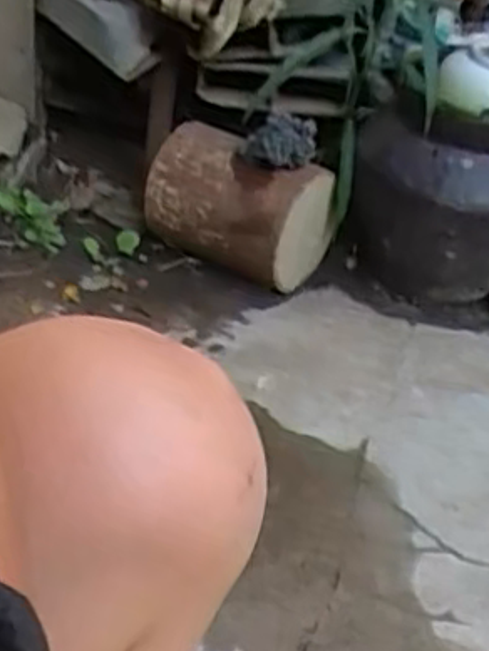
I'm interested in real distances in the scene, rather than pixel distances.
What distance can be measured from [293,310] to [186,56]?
1.072 feet

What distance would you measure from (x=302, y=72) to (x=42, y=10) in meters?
0.34

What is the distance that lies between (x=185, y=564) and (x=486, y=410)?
838 millimetres

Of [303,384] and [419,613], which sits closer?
[419,613]

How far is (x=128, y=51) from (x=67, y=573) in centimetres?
92.6

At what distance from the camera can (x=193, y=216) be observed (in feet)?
3.85

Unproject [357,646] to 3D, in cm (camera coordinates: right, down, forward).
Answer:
(10.0, 28.3, 79.9)

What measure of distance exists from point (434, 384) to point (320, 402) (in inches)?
6.22

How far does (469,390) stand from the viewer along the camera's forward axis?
1.13 m

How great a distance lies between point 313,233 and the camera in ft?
3.87

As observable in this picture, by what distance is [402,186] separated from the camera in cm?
112.7

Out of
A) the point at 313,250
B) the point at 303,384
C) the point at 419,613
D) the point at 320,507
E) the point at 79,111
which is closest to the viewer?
the point at 419,613

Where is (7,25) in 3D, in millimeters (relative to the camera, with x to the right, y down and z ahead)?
(-303, -374, 1288)

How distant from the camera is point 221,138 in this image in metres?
1.21

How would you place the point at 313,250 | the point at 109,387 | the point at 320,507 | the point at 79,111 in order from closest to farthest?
1. the point at 109,387
2. the point at 320,507
3. the point at 313,250
4. the point at 79,111

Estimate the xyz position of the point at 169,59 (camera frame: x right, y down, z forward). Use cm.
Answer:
(-9.2, -31.9, 123.2)

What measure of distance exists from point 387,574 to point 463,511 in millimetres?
131

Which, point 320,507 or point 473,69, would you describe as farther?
point 473,69

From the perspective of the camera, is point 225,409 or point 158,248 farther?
point 158,248

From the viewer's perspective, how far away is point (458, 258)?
117.4cm

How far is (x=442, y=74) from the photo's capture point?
3.872ft

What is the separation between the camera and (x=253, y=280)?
1.19m

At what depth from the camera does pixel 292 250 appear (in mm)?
1154
